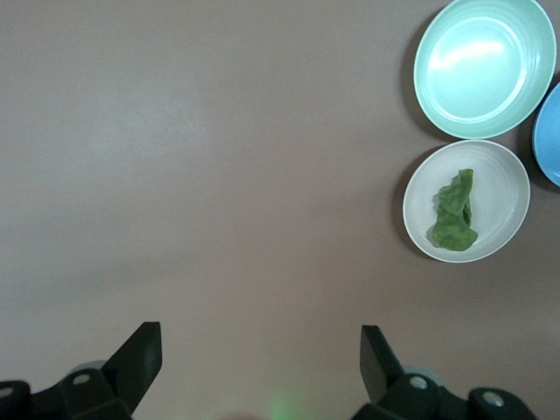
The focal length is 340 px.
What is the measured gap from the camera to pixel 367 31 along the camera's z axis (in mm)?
484

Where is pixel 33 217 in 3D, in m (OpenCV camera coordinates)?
(-0.412, 0.006, 0.556)

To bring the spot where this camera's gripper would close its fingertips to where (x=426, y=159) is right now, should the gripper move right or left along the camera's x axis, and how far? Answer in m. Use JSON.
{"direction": "right", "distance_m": 0.225}

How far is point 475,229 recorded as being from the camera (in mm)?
556

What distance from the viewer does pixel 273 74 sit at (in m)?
0.498

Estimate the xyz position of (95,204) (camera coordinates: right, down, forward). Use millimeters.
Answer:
(-305, -15, 550)

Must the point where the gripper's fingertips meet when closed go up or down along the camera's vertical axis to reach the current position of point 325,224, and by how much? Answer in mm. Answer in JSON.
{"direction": "up", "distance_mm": 45}

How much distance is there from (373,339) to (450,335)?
58.0 cm

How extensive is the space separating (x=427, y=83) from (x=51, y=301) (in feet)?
2.361

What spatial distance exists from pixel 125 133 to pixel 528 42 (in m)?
0.605

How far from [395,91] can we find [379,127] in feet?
0.184

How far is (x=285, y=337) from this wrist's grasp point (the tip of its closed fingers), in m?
0.479

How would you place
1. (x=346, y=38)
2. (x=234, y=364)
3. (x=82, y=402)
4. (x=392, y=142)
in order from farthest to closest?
(x=234, y=364) > (x=392, y=142) > (x=346, y=38) > (x=82, y=402)

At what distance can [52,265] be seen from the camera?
578 mm

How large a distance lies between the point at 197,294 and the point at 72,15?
0.463 m

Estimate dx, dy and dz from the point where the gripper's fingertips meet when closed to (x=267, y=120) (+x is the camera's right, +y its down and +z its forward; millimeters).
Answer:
(-13, -204, 351)

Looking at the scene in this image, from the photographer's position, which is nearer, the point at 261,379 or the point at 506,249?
the point at 506,249

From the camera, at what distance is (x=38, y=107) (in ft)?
1.674

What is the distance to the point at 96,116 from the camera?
514 mm

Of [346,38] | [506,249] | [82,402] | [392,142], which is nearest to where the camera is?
[82,402]

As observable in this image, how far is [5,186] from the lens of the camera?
0.542 meters

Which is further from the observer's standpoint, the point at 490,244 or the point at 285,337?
the point at 285,337

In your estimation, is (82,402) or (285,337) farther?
(285,337)

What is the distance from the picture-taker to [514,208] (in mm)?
539

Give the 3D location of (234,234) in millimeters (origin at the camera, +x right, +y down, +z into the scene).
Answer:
(-79, 34, 564)

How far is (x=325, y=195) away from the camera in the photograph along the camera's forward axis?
1.797 feet

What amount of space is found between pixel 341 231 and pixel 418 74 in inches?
10.27
